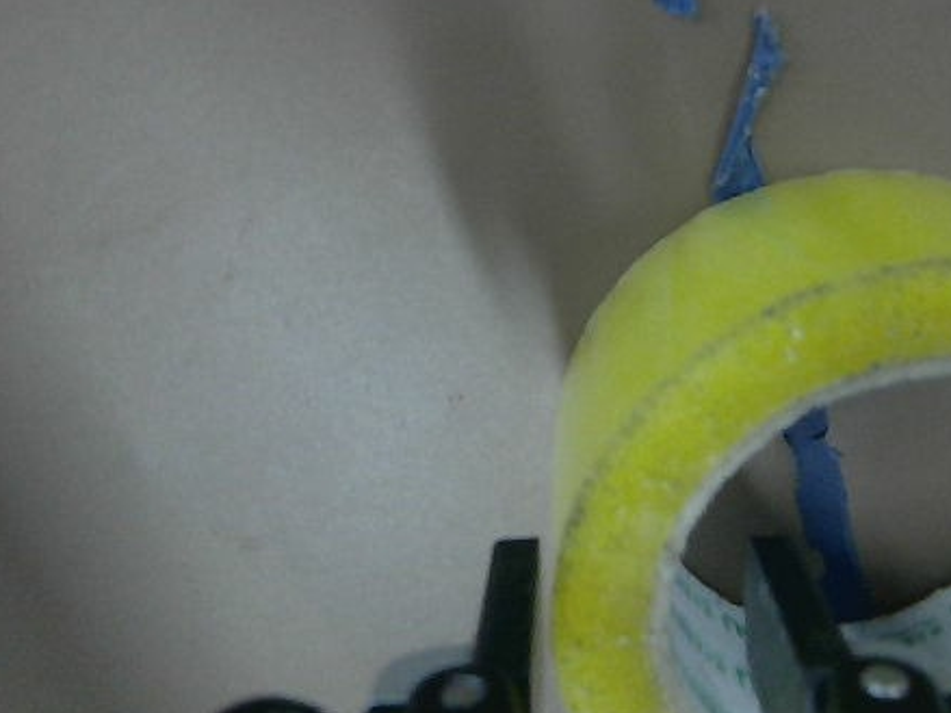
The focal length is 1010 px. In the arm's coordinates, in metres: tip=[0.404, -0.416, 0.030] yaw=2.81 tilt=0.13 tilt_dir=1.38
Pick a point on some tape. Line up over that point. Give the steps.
Tape: pixel (815, 291)
Where the gripper would land: (642, 602)
Gap right in the image ≈ 0.021 m
Gap up in the image ≈ 0.057 m
Image right, in the arm's axes = (cos(yaw), sin(yaw)) = (cos(2.81), sin(2.81)) = (-0.946, 0.326)
Image up, in the arm's axes = (-sin(yaw), cos(yaw)) = (-0.326, -0.946)
Move = gap right × image right + gap up × image up = 0.021 × (-0.946, 0.326) + 0.057 × (-0.326, -0.946) = (-0.038, -0.047) m
Target = tip + move = (0.404, -0.416) + (-0.038, -0.047) = (0.366, -0.463) m
Length of the move = √((-0.038)² + (-0.047)²) = 0.060 m
Already lined up (within 0.02 m)? 0.060 ≥ 0.02, so no
